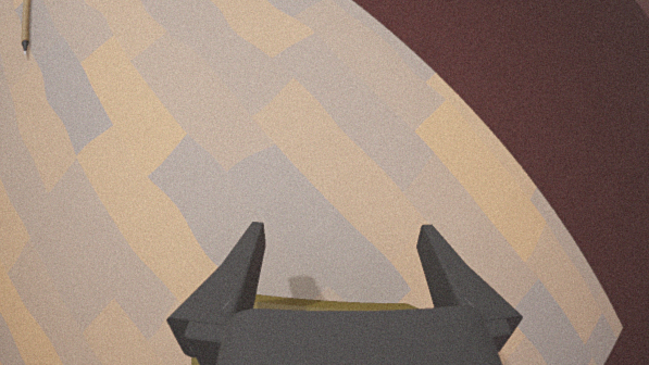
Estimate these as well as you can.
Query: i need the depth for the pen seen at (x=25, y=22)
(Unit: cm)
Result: 15
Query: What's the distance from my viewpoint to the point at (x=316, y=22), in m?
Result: 0.18
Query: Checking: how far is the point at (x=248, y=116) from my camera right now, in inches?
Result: 6
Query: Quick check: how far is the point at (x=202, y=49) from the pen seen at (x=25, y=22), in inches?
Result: 7
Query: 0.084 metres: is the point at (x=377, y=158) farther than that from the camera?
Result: yep
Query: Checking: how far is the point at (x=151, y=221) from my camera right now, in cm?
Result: 15
